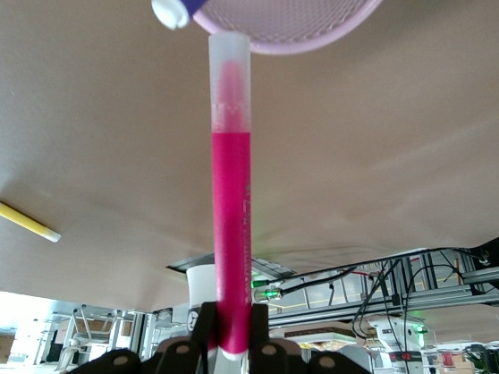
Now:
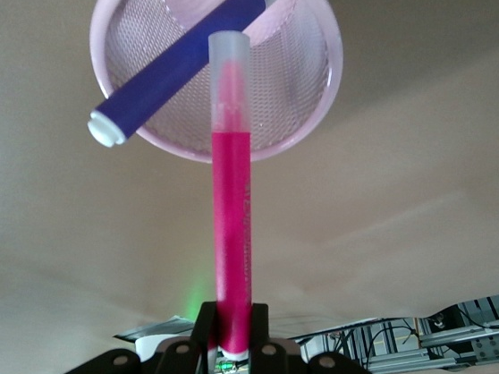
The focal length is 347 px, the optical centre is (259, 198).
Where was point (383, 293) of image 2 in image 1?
[429, 222]
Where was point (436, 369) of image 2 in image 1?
[478, 305]
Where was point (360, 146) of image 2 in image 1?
[417, 52]
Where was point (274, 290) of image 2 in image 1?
[317, 218]
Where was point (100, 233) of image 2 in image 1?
[151, 161]
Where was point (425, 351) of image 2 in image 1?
[467, 287]
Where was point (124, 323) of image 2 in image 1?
[176, 254]
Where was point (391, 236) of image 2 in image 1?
[443, 158]
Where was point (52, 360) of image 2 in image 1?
[113, 288]
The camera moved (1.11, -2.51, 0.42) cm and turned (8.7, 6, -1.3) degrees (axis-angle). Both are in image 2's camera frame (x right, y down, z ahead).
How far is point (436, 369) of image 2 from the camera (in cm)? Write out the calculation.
Match in image 1: (478, 305)
Lens distortion: small
Without the rotation = (478, 305) rotated by (-8.7, -6, 1.3) degrees = (438, 362)
Parallax in y = 362 - 369 = -7 px, too small to triangulate
Depth ≈ 118.9 cm
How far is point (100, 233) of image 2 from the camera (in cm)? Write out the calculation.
Match in image 1: (151, 161)
Lens distortion: small
Without the rotation = (151, 161) rotated by (-8.7, -6, 1.3) degrees = (111, 211)
Parallax in y = 211 - 233 = -22 px
Pixels from centre = 211 - 198 = 13 px
Depth = (focal length × move down - pixels from centre × move ahead) / parallax = (347 × (-2.51) - 13 × 0.42) / (-22) = (-870.97 - 5.46) / (-22) = -876.43 / (-22) = 39.8 cm
